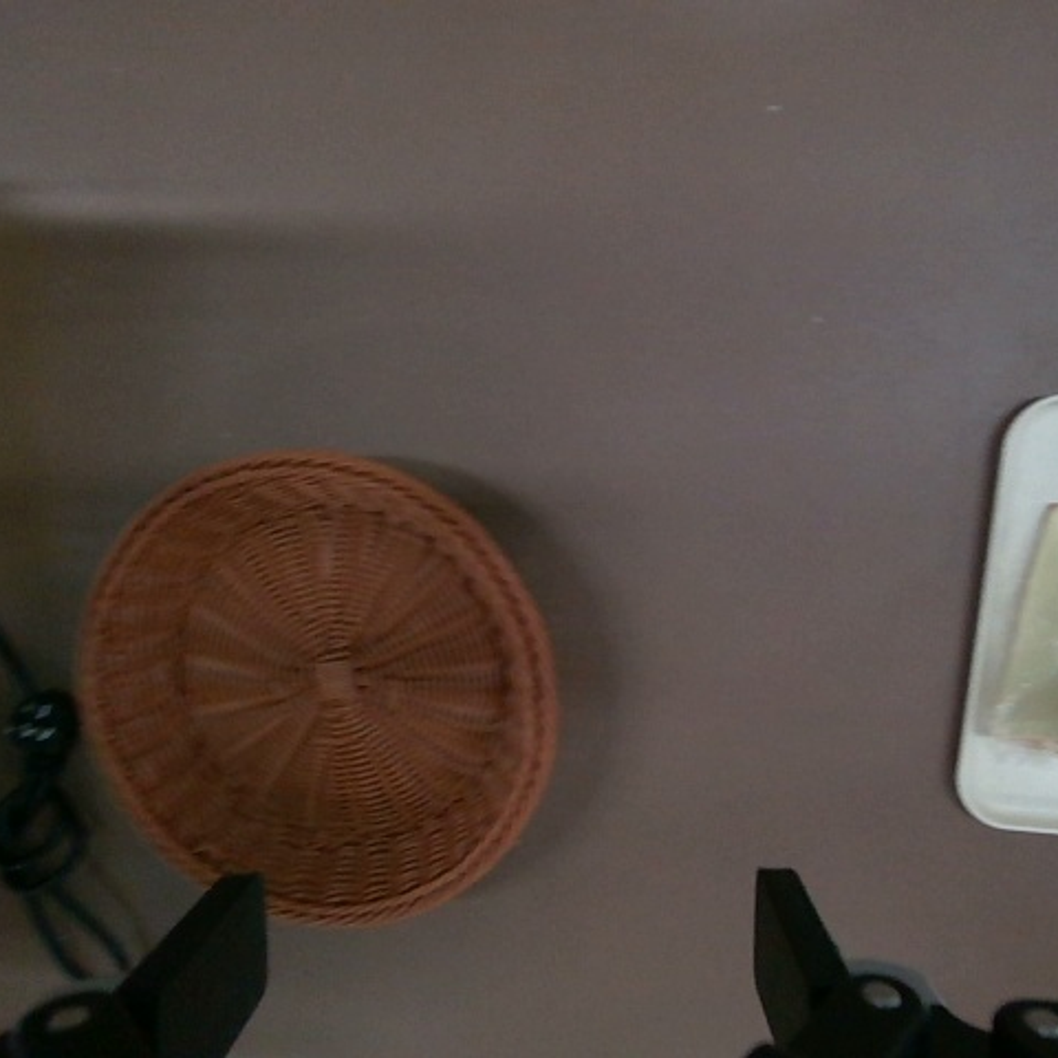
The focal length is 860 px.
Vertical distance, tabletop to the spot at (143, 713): 1.3 inches
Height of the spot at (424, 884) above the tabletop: 2.1 inches
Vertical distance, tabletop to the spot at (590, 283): 0.0 inches
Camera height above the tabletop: 20.6 inches
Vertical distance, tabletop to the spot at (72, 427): 0.0 inches
